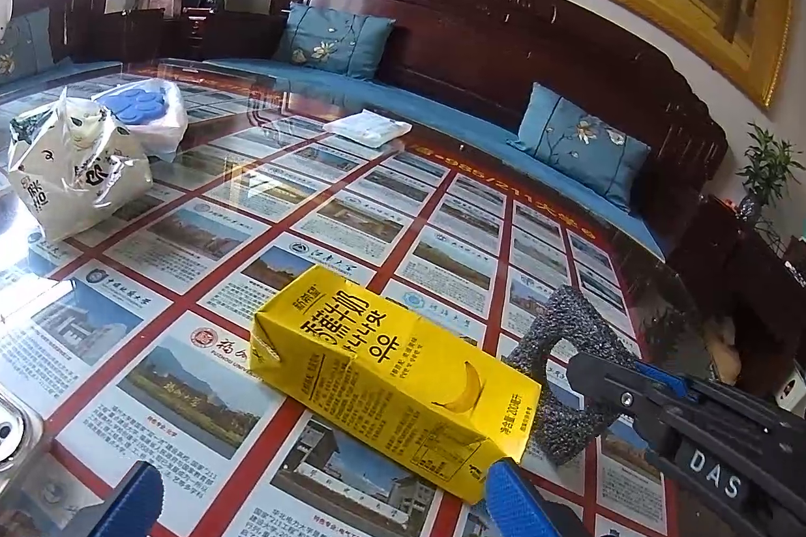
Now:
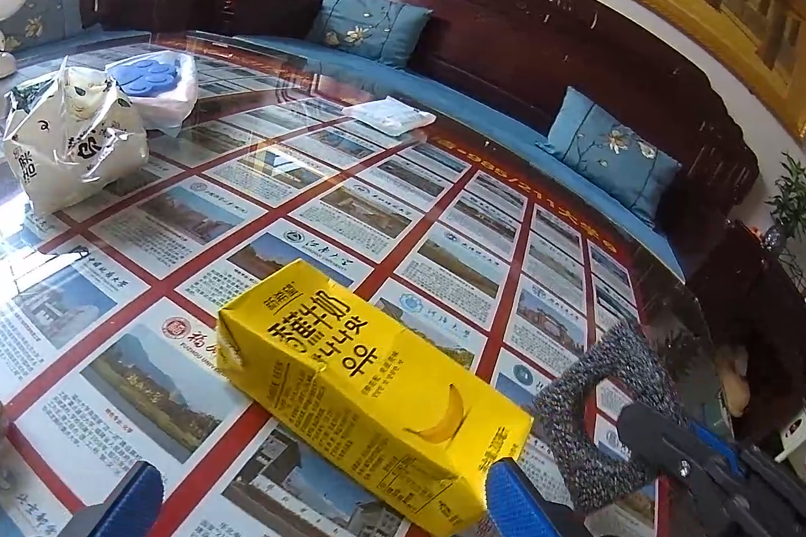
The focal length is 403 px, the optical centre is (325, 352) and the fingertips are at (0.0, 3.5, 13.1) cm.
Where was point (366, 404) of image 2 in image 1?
[397, 383]
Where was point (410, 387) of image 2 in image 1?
[431, 367]
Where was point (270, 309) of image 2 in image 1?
[299, 310]
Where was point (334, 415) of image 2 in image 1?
[367, 398]
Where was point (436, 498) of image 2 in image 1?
[466, 463]
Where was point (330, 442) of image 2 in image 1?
[365, 425]
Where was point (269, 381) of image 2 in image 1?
[304, 375]
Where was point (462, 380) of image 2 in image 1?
[475, 357]
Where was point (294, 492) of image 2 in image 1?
[336, 474]
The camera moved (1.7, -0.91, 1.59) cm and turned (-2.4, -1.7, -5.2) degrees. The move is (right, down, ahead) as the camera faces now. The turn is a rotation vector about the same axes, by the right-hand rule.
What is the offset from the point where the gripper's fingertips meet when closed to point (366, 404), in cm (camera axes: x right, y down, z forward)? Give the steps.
In image 1: (397, 383)
Lens distortion: small
Without the rotation = (397, 383) rotated by (2.4, 1.7, 5.2) degrees = (407, 373)
Parallax in x = 407 - 366 = 41 px
Pixels from centre = 407 - 325 = 82 px
Depth = (focal length * move right - pixels from centre * move ahead) / parallax = (403 * 1.7 - 82 * 1.59) / 41 = (685.1 - 130.38) / 41 = 554.72 / 41 = 13.5 cm
Right of the camera = (x - centre x) * depth / focal length = (366 - 325) * 13.5 / 403 = 1.4 cm
Down from the camera = (y - centre y) * depth / focal length = (404 - 352) * 13.5 / 403 = 1.7 cm
Offset = (right, down, depth) - fingertips = (1.4, 1.7, 13.5) - (0.0, 3.5, 13.1) = (1.4, -1.8, 0.4) cm
If I closed now, would that point be between the fingertips? maybe
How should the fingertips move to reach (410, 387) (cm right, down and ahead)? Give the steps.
In image 1: (431, 367)
Lens distortion: small
Without the rotation = (431, 367) rotated by (2.4, 1.7, 5.2) degrees = (443, 360)
Parallax in x = 443 - 410 = 33 px
Pixels from centre = 443 - 325 = 118 px
Depth = (focal length * move right - pixels from centre * move ahead) / parallax = (403 * 1.7 - 118 * 1.59) / 33 = (685.1 - 187.62) / 33 = 497.48 / 33 = 15.1 cm
Right of the camera = (x - centre x) * depth / focal length = (410 - 325) * 15.1 / 403 = 3.2 cm
Down from the camera = (y - centre y) * depth / focal length = (387 - 352) * 15.1 / 403 = 1.3 cm
Offset = (right, down, depth) - fingertips = (3.2, 1.3, 15.1) - (0.0, 3.5, 13.1) = (3.2, -2.2, 2.0) cm
If I closed now, would that point be between the fingertips? no
